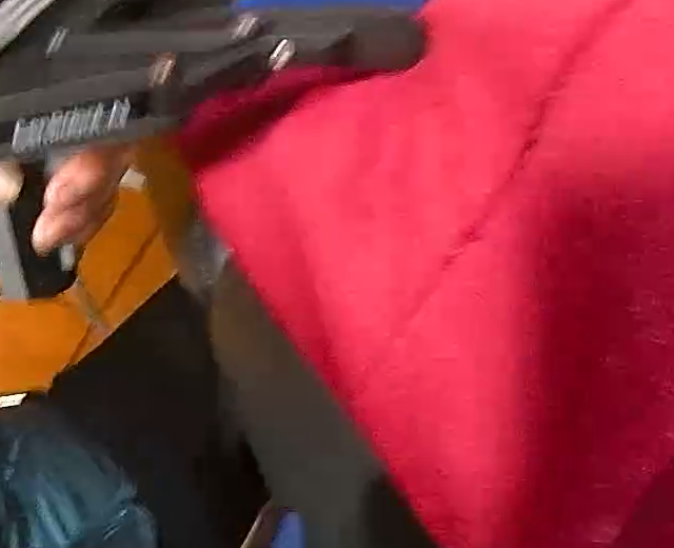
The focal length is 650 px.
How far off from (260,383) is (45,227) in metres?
0.104

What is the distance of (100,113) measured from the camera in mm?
159

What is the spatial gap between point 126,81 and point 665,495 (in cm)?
15.3

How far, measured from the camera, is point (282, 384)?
0.211 metres

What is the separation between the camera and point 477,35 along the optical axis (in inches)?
6.26

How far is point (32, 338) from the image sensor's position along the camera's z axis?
4.007 feet

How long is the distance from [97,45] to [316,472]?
136mm

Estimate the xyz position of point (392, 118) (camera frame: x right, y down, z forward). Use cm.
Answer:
(1.4, -4.2, 17.0)

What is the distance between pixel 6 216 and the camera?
225 mm

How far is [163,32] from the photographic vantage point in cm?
15.6

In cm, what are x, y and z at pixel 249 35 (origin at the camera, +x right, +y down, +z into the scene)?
(-2.4, -6.2, 15.9)

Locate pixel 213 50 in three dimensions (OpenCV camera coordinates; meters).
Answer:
(-0.032, -0.058, 0.158)

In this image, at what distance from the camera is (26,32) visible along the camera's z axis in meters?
0.173

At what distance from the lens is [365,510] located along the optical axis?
0.545ft

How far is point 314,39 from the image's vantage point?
165 millimetres
